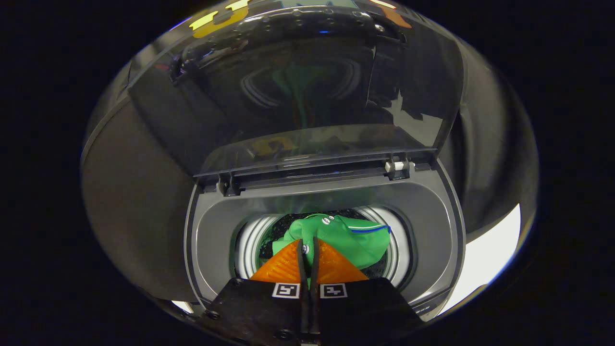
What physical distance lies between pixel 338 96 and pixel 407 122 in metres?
0.081

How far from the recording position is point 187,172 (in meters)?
0.183

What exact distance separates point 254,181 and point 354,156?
0.429 ft

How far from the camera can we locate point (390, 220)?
211 mm

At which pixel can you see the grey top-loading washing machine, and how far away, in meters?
(432,216), 0.151 meters

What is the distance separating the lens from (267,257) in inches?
8.01

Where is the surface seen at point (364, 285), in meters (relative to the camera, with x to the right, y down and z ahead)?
(0.028, 0.064, 0.062)

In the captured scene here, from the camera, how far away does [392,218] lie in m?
0.212

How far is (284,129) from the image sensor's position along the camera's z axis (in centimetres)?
14.8

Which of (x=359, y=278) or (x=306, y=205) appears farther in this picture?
(x=306, y=205)

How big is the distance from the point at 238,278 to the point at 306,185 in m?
0.138

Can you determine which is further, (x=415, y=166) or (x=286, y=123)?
(x=415, y=166)

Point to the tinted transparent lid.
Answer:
[307,96]

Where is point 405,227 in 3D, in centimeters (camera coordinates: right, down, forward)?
(14.0, 8.2, 19.8)

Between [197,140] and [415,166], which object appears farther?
[415,166]

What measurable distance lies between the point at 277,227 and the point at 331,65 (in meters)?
0.238

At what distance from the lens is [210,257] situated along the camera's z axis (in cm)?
16.5

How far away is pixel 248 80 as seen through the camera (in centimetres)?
10.1

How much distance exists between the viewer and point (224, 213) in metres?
0.199

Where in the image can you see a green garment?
(343, 235)
